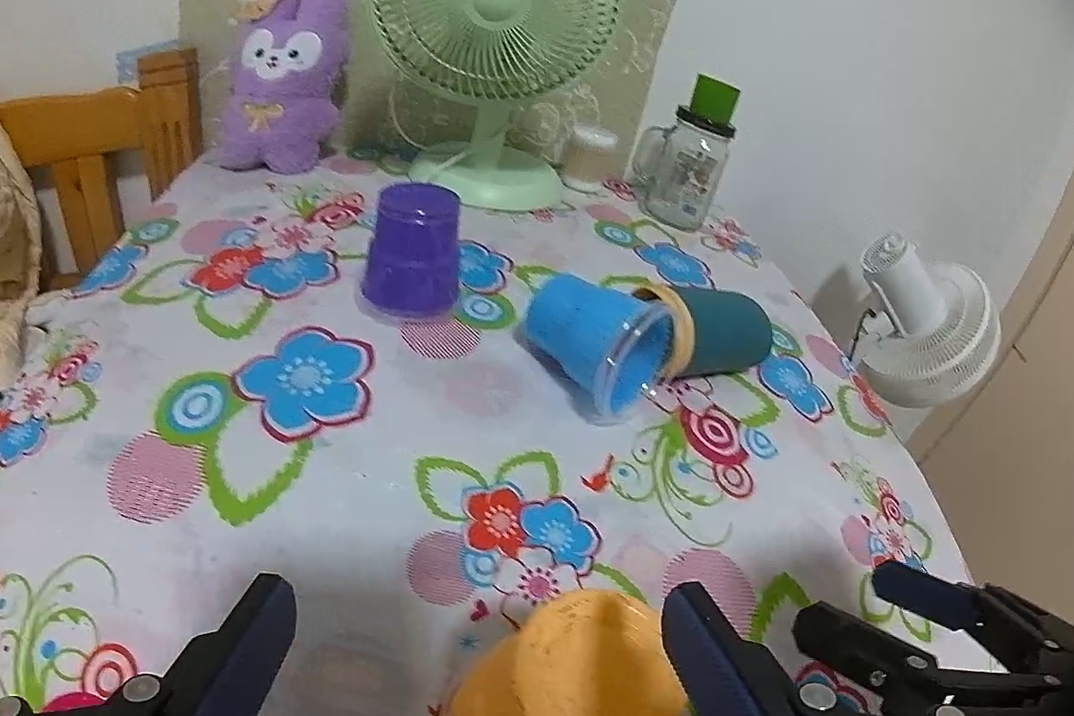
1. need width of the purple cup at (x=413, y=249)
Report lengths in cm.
To grasp the purple cup at (x=413, y=249), the gripper must open about 6.0 cm.
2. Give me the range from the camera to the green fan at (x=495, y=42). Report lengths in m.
The green fan at (x=495, y=42) has a depth from the camera of 0.345 m.
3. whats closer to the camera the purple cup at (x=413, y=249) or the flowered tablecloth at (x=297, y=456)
Comparing how far the purple cup at (x=413, y=249) and the flowered tablecloth at (x=297, y=456) are from the camera, the nearer is the flowered tablecloth.
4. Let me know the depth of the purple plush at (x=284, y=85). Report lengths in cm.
The distance from the camera to the purple plush at (x=284, y=85) is 43.9 cm.
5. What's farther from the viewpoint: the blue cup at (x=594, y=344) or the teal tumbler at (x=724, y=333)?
Looking at the blue cup at (x=594, y=344) and the teal tumbler at (x=724, y=333), the one further back is the teal tumbler.
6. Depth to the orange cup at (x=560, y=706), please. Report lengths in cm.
The orange cup at (x=560, y=706) appears at a camera distance of 12.4 cm.
